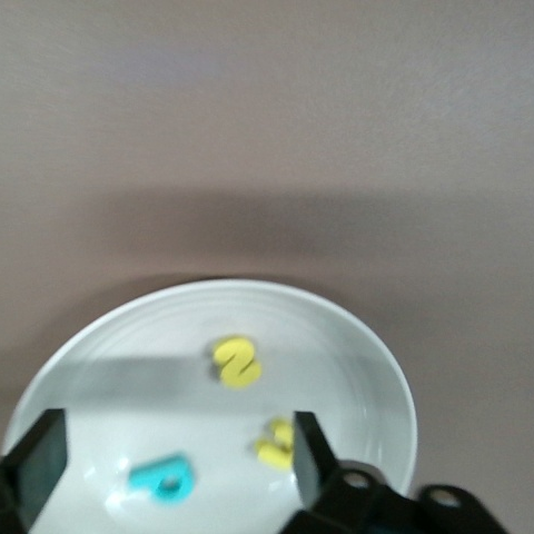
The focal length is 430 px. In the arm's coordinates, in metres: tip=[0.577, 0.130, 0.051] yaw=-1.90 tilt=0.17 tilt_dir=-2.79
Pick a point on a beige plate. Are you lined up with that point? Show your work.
Beige plate: pixel (343, 345)
Spot straight below the gripper: (177, 363)
Gap right in the picture ≈ 0.082 m
Gap up in the picture ≈ 0.008 m
Picture right, in the arm's axes = (cos(yaw), sin(yaw)) = (cos(-1.90), sin(-1.90)) = (-0.323, -0.946)
Picture up, in the arm's axes = (-sin(yaw), cos(yaw)) = (0.946, -0.323)
Move = gap right × picture right + gap up × picture up = 0.082 × (-0.323, -0.946) + 0.008 × (0.946, -0.323) = (-0.019, -0.080) m
Goal = tip + move = (0.577, 0.130) + (-0.019, -0.080) = (0.558, 0.050) m
Length of the move = √((-0.019)² + (-0.080)²) = 0.082 m
Lined up (within 0.02 m)? 0.082 ≥ 0.02, so no
